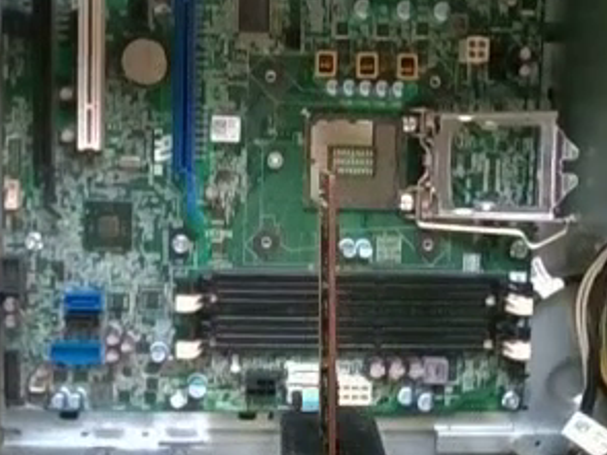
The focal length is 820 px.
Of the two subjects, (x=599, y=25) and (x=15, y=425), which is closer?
(x=599, y=25)

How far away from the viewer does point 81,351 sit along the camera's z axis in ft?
1.212

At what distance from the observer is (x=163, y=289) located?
0.373 meters

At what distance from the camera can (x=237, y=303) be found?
37.1 centimetres

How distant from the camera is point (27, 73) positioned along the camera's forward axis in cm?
35.5

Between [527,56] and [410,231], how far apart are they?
0.094 meters

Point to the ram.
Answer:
[330,272]

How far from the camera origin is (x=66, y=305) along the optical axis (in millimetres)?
362

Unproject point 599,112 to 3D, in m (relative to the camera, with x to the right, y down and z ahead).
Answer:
(0.122, -0.048, 0.339)

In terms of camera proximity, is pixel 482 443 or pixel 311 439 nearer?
pixel 311 439

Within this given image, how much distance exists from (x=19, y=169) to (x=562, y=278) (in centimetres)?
25.8

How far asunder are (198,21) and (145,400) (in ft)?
0.577

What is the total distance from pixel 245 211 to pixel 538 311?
0.151 meters

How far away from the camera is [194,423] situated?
0.392 m

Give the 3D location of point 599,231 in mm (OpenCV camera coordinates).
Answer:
(121, 2, 338)

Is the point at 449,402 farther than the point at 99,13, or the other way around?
the point at 449,402

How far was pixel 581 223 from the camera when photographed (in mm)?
355

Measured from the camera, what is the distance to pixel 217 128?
1.202 ft
